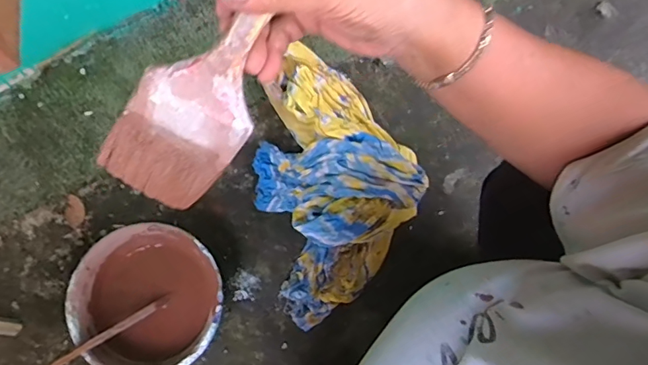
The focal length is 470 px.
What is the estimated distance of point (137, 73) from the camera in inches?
30.72

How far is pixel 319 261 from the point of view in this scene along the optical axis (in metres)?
0.703

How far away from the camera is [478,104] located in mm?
320

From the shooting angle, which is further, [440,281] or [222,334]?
[222,334]

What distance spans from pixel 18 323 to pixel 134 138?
572 millimetres

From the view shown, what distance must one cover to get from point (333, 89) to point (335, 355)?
0.416 meters

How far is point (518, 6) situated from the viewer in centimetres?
84.8

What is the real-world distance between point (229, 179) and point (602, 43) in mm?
701

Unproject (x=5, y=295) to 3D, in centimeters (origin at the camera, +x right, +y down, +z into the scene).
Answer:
(-48.3, 17.1, 71.9)

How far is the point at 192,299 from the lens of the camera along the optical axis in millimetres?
688

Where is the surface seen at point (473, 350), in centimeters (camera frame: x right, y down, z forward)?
(8.7, 9.8, 27.8)

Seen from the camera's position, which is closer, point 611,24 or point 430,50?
point 430,50

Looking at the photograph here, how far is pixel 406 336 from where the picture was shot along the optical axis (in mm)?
321

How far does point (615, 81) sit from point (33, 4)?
0.734m

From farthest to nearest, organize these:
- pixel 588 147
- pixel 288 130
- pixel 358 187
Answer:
pixel 288 130, pixel 358 187, pixel 588 147

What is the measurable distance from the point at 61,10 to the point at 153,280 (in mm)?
422

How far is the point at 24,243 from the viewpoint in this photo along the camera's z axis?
0.733 metres

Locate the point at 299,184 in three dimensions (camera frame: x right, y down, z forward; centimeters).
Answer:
(-3.9, 0.3, 74.8)

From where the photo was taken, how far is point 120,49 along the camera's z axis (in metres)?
0.789

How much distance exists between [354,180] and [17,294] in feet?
1.771

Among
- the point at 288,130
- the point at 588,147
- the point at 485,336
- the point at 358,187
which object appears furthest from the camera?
the point at 288,130

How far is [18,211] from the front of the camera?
2.422ft

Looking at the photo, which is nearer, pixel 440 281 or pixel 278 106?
pixel 440 281
